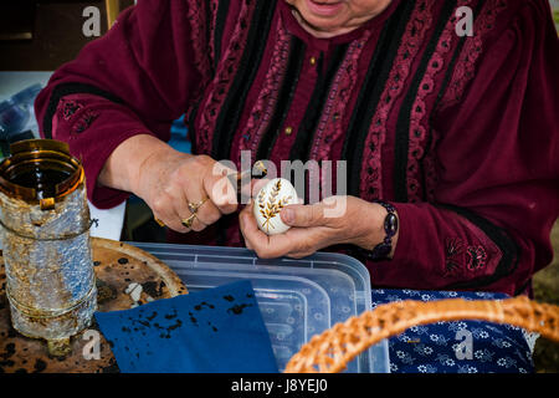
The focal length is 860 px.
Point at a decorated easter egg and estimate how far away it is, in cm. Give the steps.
Location: (273, 205)
Opposite edges: (265, 233), (282, 178)
Size in pixels = sqrt((282 - 265)^2 + (233 - 178)^2) = 58 px
Physical size: about 5.7 cm
Distance = focal length * physical size / size in pixels = 860 * 5.7 / 58 = 84.5 cm
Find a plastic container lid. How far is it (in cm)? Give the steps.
Location: (286, 292)
Opposite edges: (129, 243), (385, 342)
Size in pixels = sqrt((385 - 129)^2 + (342 - 243)^2) = 274 px
Physical size: about 26.2 cm
Distance = focal length * physical size / size in pixels = 860 * 26.2 / 274 = 82.2 cm
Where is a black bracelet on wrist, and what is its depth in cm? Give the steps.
Location: (388, 238)
Opposite edges: (375, 260), (393, 207)
Size in pixels = sqrt((393 - 375)^2 + (260 - 207)^2) = 56 px
Physical size: about 6.0 cm
Distance = focal length * physical size / size in pixels = 860 * 6.0 / 56 = 92.1 cm
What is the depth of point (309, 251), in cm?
85.0
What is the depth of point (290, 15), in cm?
94.9
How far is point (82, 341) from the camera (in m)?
0.727
